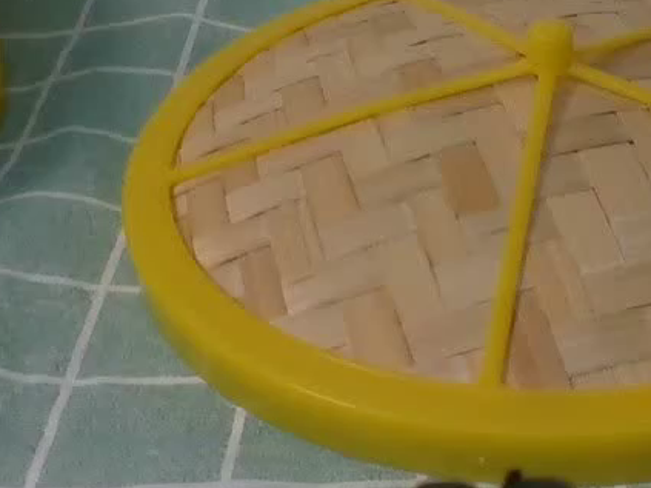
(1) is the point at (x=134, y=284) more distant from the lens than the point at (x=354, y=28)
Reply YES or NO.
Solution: NO
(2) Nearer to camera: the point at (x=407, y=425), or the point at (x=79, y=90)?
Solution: the point at (x=407, y=425)
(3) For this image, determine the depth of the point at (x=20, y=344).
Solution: 37.1 centimeters
